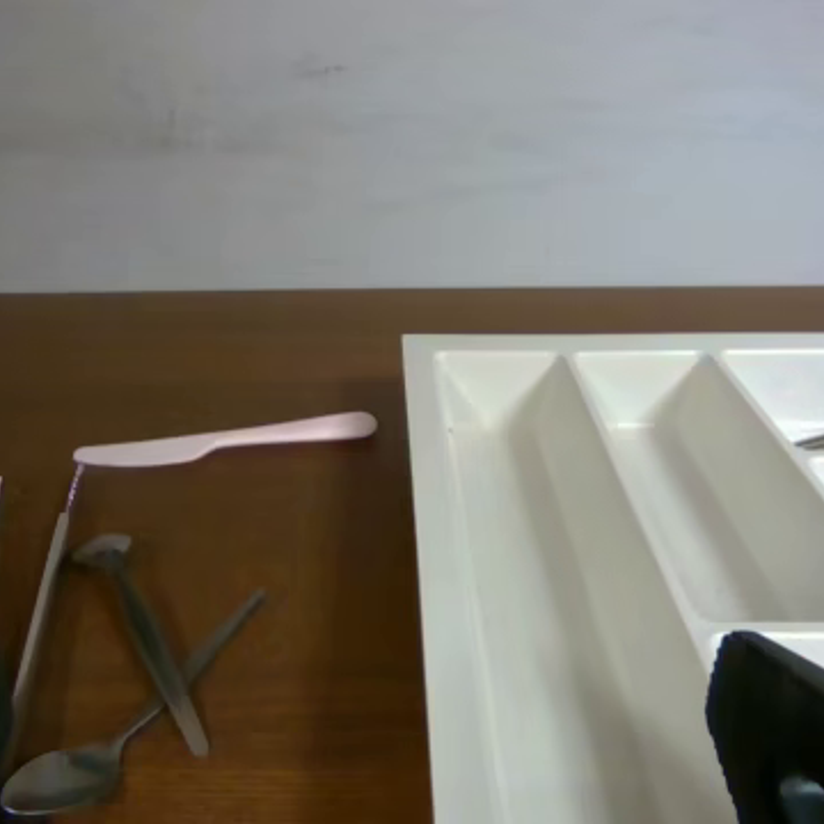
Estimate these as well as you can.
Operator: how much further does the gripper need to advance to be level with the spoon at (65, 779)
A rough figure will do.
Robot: 11 centimetres
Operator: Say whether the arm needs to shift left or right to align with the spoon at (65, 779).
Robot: left
